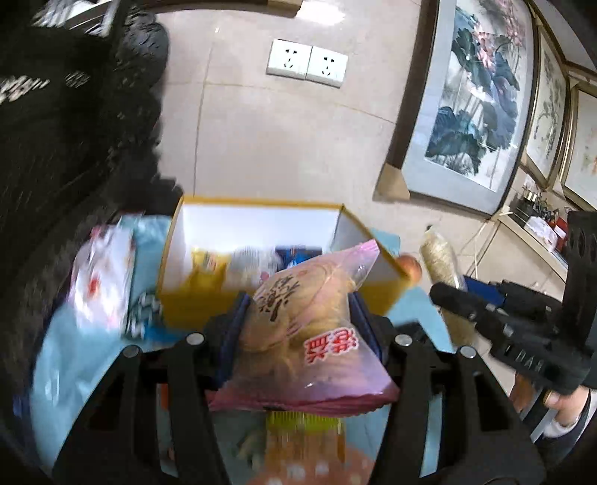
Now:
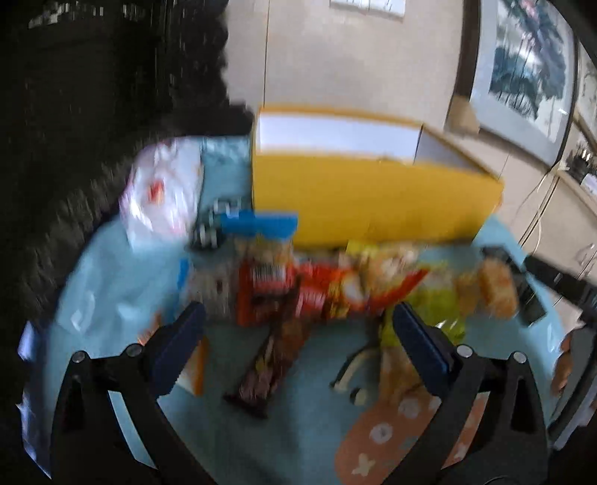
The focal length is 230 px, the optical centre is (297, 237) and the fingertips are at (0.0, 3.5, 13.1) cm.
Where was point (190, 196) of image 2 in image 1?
[122, 289]
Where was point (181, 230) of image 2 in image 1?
[116, 321]
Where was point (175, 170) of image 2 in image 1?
[109, 261]
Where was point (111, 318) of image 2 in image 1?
[74, 392]
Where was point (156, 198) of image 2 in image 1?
[93, 294]
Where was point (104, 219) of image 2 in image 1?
[55, 305]
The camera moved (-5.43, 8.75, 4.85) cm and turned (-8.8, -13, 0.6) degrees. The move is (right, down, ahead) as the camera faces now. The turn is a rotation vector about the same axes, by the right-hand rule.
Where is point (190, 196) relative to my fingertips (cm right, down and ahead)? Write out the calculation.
Match in image 1: (122, 289)
Lens distortion: too large to triangulate
Depth ≈ 27.1 cm
Right of the camera ≈ -13.9 cm
Down from the camera ≈ -5.3 cm
Offset = (right, down, depth) - fingertips = (-13.9, -5.3, 27.1) - (0.0, 3.5, 13.1) = (-13.9, -8.8, 14.0) cm
Would the fingertips close on that exact spot? no
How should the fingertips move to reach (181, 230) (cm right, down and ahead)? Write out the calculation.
Match in image 1: (116, 321)
Lens distortion: too large to triangulate
Depth ≈ 24.7 cm
Right of the camera ≈ -13.8 cm
Down from the camera ≈ -0.9 cm
Offset = (right, down, depth) - fingertips = (-13.8, -0.9, 24.7) - (0.0, 3.5, 13.1) = (-13.8, -4.4, 11.6) cm
Would the fingertips close on that exact spot? no
